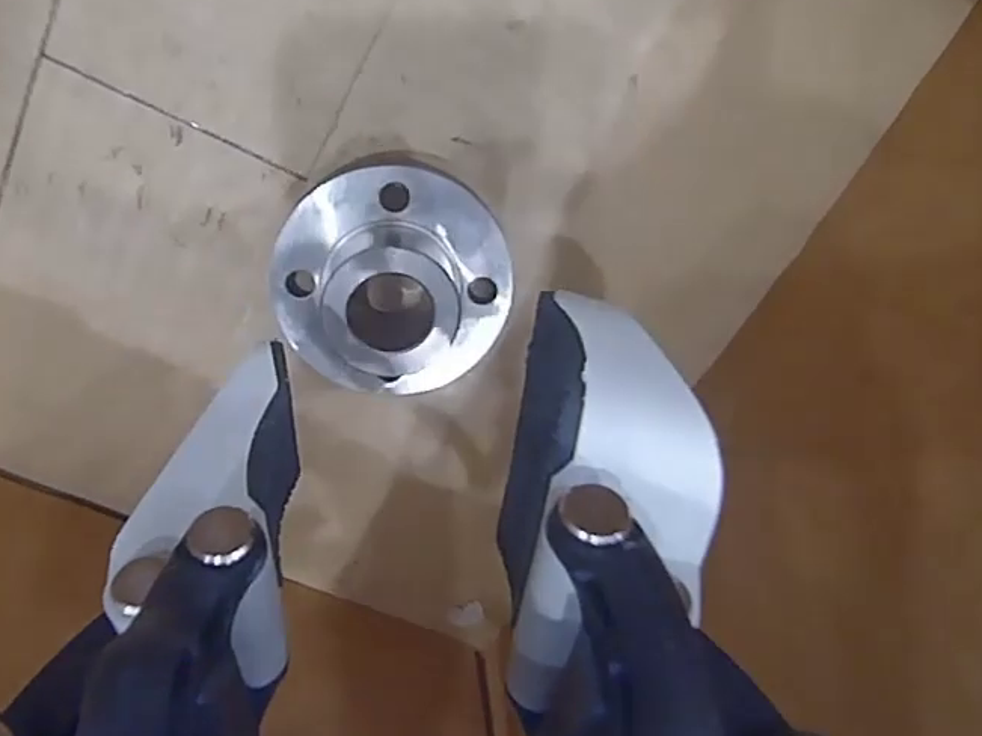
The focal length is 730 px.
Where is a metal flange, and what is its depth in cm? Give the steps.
Location: (391, 288)
Edges: (306, 194), (476, 363)
Size in pixels = sqrt((476 - 306)^2 + (363 - 194)^2) = 240 px
True size ≈ 5.3 cm
Depth = focal length * true size / size in pixels = 730 * 5.3 / 240 = 16.1 cm
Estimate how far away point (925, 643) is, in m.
0.110
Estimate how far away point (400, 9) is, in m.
0.147
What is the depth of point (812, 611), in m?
0.132
